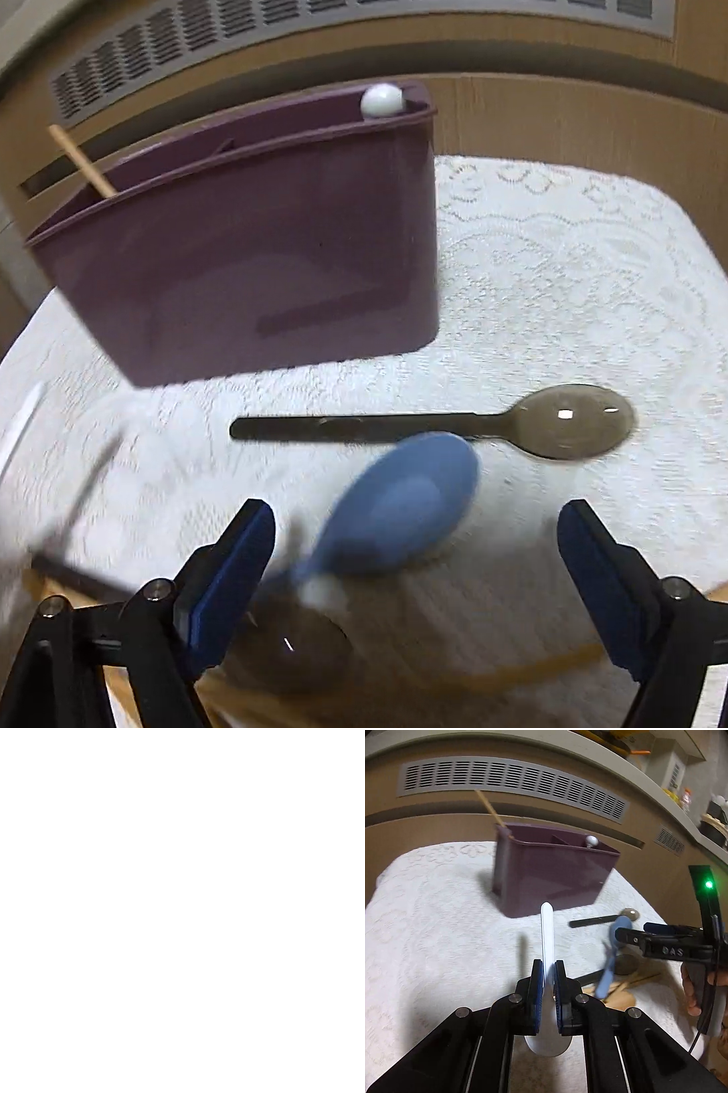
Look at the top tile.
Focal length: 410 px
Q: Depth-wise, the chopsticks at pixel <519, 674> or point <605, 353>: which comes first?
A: The chopsticks at pixel <519, 674>
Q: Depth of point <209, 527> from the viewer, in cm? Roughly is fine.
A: 15 cm
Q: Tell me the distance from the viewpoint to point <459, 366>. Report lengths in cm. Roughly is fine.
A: 18 cm
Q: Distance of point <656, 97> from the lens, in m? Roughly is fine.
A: 0.21 m
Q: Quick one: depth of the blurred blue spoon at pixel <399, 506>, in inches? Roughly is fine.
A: 5 in
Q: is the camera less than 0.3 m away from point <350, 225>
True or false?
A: True
